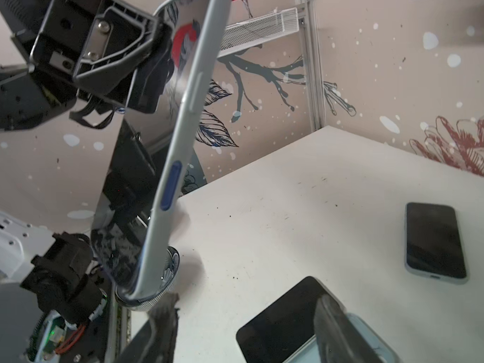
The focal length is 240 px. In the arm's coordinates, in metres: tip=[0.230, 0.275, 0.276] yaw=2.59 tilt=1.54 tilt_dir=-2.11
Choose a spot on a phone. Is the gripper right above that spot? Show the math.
Phone: pixel (436, 259)
Where the gripper would land: below the image
Gap right in the image ~ 0.238 m
Gap up in the image ~ 0.192 m
Image right, in the arm's axes = (cos(yaw), sin(yaw)) = (cos(2.59), sin(2.59)) = (-0.852, 0.524)
Image up, in the arm's axes = (-sin(yaw), cos(yaw)) = (-0.524, -0.852)
Move = gap right * image right + gap up * image up = 0.238 * (-0.852, 0.524) + 0.192 * (-0.524, -0.852) = (-0.303, -0.039) m
New position = tip + move = (0.230, 0.275) + (-0.303, -0.039) = (-0.073, 0.236) m
Distance to move = sqrt((-0.303)**2 + (-0.039)**2) = 0.305 m
Lined up (within 0.02 m)? 0.305 >= 0.02, so no
